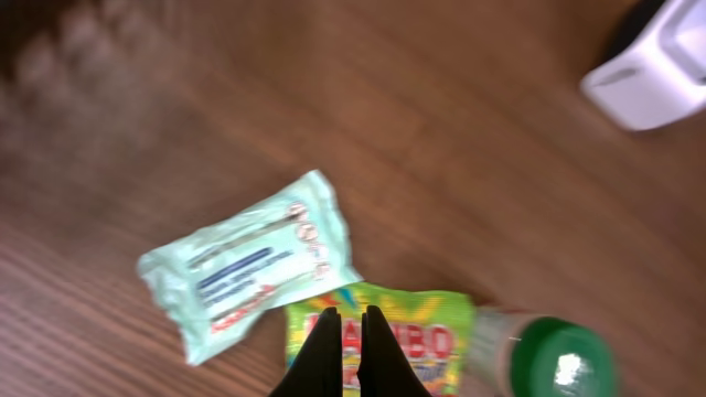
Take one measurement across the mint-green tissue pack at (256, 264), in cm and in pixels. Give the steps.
True size ≈ 12.8 cm
Endpoints: (167, 312), (343, 219)
Apparent size = √((343 − 167)² + (312 − 219)²) = 199 px
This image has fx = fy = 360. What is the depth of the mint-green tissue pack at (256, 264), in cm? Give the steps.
Depth = focal length × true size ÷ apparent size = 360 × 12.8 ÷ 199 = 23.2 cm
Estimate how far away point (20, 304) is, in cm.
21.6
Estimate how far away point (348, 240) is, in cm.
27.5
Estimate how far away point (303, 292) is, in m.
0.247
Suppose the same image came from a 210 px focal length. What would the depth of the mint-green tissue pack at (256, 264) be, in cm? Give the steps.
Depth = focal length × true size ÷ apparent size = 210 × 12.8 ÷ 199 = 13.5 cm
